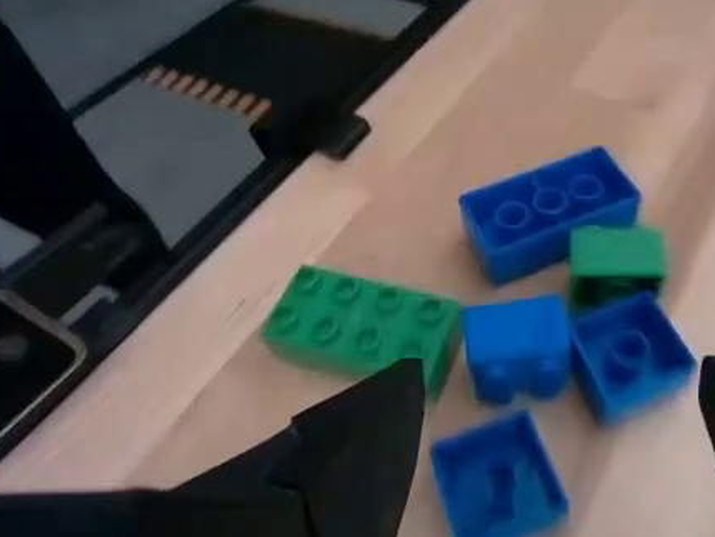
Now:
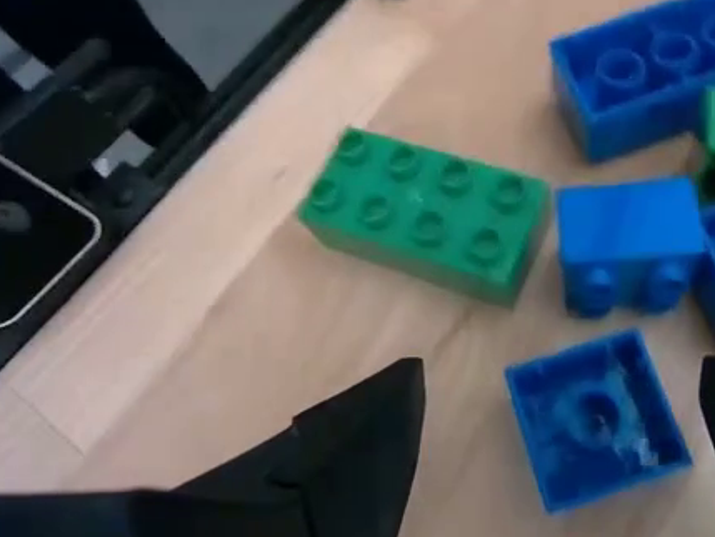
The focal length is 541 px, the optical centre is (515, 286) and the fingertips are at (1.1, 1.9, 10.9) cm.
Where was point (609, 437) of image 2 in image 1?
[509, 498]
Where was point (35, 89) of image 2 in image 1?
[42, 246]
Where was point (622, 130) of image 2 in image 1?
[513, 262]
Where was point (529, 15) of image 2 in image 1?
[445, 173]
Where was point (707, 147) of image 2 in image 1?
[573, 271]
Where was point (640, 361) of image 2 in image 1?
[531, 434]
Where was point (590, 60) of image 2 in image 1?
[490, 210]
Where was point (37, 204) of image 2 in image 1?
[33, 337]
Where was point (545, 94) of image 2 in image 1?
[459, 232]
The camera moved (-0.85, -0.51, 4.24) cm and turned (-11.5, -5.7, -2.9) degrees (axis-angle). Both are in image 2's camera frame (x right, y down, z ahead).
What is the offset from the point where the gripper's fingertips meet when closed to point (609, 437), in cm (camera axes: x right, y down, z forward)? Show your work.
Same point in image 1: (509, 498)
Lens distortion: small
Corrected for the turn = (509, 498) rotated by (11.5, 5.7, 2.9) degrees = (554, 382)
Disparity in x = 554 - 609 = -55 px
Pixels from centre = 554 - 515 = 39 px
Depth = (focal length * move right - pixels from centre * move ahead) / disparity = (541 * (-0.85) - 39 * 4.24) / (-55) = (-459.85 - 165.36) / (-55) = -625.21 / (-55) = 11.4 cm
Right of the camera = (x - centre x) * depth / focal length = (609 - 515) * 11.4 / 541 = 2.0 cm
Down from the camera = (y - centre y) * depth / focal length = (437 - 286) * 11.4 / 541 = 3.2 cm
Offset = (right, down, depth) - fingertips = (2.0, 3.2, 11.4) - (1.1, 1.9, 10.9) = (0.9, 1.3, 0.5) cm
Between the fingers? maybe
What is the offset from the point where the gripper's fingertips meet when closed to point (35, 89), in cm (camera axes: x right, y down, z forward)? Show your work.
Same point in image 1: (42, 246)
Lens distortion: small
Corrected for the turn = (42, 246) rotated by (11.5, 5.7, 2.9) degrees = (119, 119)
Disparity in x = 119 - 35 = 84 px
Pixels from centre = 119 - 515 = -396 px
Depth = (focal length * move right - pixels from centre * move ahead) / disparity = (541 * (-0.85) - (-396) * 4.24) / 84 = (-459.85 - (-1679.04)) / 84 = 1219.19 / 84 = 14.5 cm
Right of the camera: about -13.0 cm
Down from the camera: about -5.4 cm
Offset = (right, down, depth) - fingertips = (-13.0, -5.4, 14.5) - (1.1, 1.9, 10.9) = (-14.1, -7.3, 3.6) cm
Between the fingers? no
